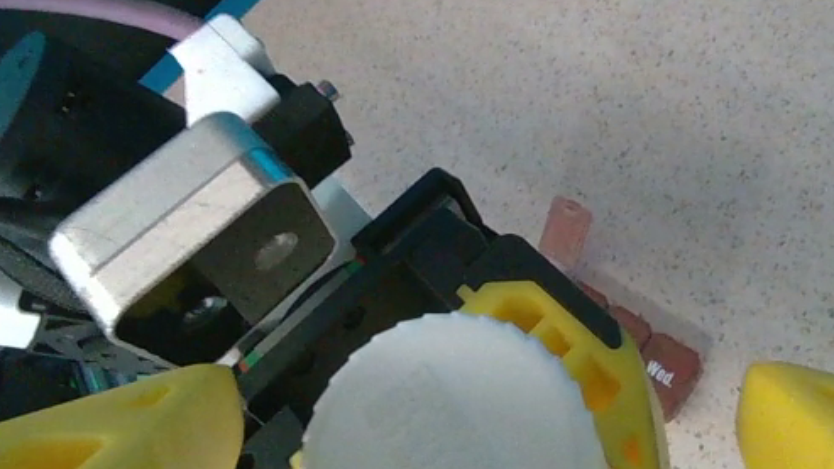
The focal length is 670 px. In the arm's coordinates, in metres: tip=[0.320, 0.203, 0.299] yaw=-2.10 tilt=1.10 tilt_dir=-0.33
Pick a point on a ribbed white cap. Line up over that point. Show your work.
Ribbed white cap: pixel (450, 441)
Where the gripper would land: (592, 465)
Gap right in the image ≈ -0.002 m
Gap up in the image ≈ -0.007 m (measured parallel to the ground, though from here the point appears above the landing spot)
Image right, in the arm's axes = (cos(yaw), sin(yaw)) = (cos(-2.10), sin(-2.10)) = (-0.505, -0.863)
Image up, in the arm's axes = (-sin(yaw), cos(yaw)) = (0.863, -0.505)
Move = gap right · image right + gap up · image up = -0.002 · (-0.505, -0.863) + (-0.007) · (0.863, -0.505) = (-0.005, 0.005) m
Target = tip + move = (0.320, 0.203) + (-0.005, 0.005) = (0.315, 0.208) m
Distance to move = √((-0.005)² + 0.005²) = 0.007 m
Lined up already (within 0.02 m)? 0.007 < 0.02, so yes
